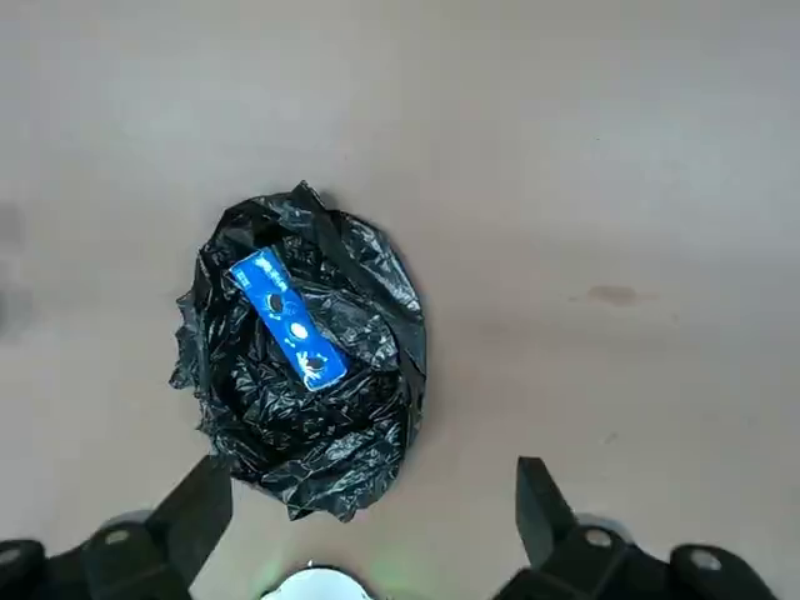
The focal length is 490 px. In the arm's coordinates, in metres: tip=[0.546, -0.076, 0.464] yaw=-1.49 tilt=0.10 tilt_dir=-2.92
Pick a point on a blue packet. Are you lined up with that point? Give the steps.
Blue packet: at (263, 278)
Where the gripper would land: (396, 268)
Error right in the image ≈ -0.151 m
Error up in the image ≈ -0.006 m
Image right, in the arm's axes = (cos(yaw), sin(yaw)) = (cos(-1.49), sin(-1.49)) = (0.081, -0.997)
Image up, in the arm's axes = (-sin(yaw), cos(yaw)) = (0.997, 0.081)
Move = error right × image right + error up × image up = -0.151 × (0.081, -0.997) + (-0.006) × (0.997, 0.081) = (-0.018, 0.150) m
Target = tip + move = (0.546, -0.076) + (-0.018, 0.150) = (0.528, 0.074) m
Length of the move = √((-0.018)² + 0.150²) = 0.151 m
Lined up (within 0.02 m)? 0.151 ≥ 0.02, so no
